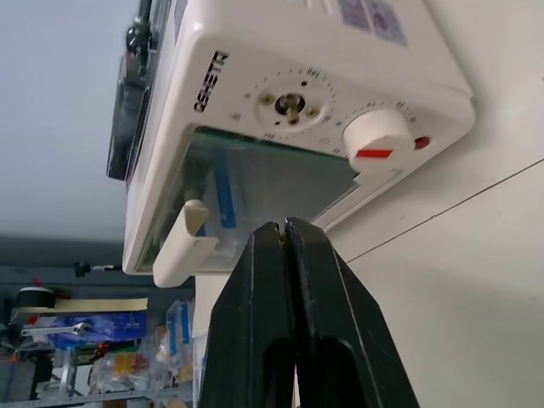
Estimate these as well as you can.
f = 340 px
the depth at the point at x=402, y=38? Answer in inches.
7.9

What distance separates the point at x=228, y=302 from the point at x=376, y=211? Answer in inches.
10.7

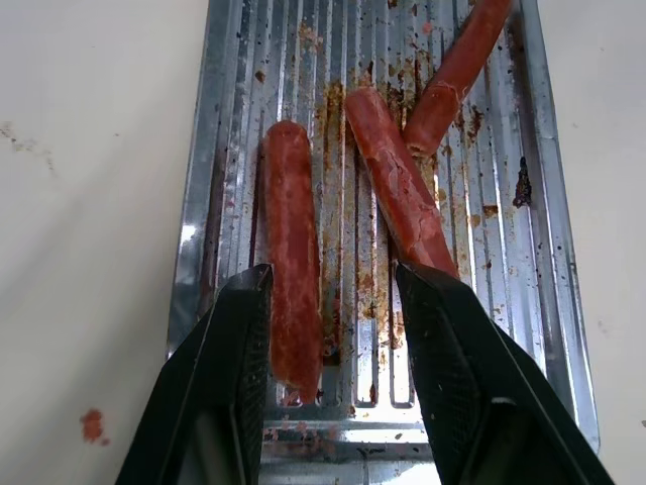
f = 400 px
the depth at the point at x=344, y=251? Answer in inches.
5.6

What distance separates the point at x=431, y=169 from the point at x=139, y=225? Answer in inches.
4.3

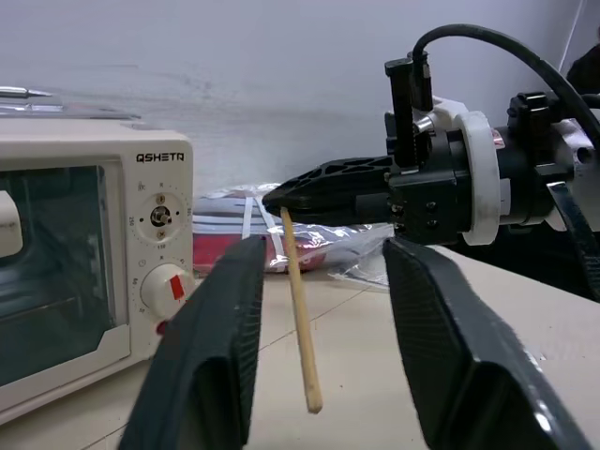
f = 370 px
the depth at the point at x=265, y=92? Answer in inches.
28.4

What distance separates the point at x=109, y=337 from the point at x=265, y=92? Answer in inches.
23.0

